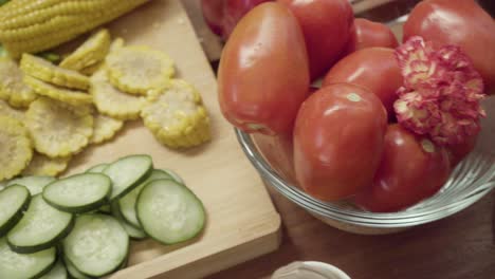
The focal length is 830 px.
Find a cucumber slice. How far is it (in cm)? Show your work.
Pixel: (169, 211)
Edge pixels: (140, 193), (200, 230)
Size in the image = √((200 − 140)² + (230 − 193)²) = 70 px
Real size ≈ 4.5 cm
Depth = focal length × real size ÷ size in the image = 830 × 4.5 ÷ 70 = 53.4 cm
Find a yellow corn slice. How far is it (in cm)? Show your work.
Pixel: (177, 115)
Edge pixels: (153, 92), (203, 142)
Size in the image = √((203 − 153)² + (142 − 92)²) = 71 px
Real size ≈ 4.9 cm
Depth = focal length × real size ÷ size in the image = 830 × 4.9 ÷ 71 = 57.3 cm
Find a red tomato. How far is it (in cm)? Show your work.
Pixel: (338, 141)
Edge pixels: (323, 199), (353, 85)
Size in the image = √((353 − 323)² + (199 − 85)²) = 118 px
Real size ≈ 6.4 cm
Depth = focal length × real size ÷ size in the image = 830 × 6.4 ÷ 118 = 45.0 cm
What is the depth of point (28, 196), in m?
0.535
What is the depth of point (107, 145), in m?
0.589
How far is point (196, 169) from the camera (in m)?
0.571
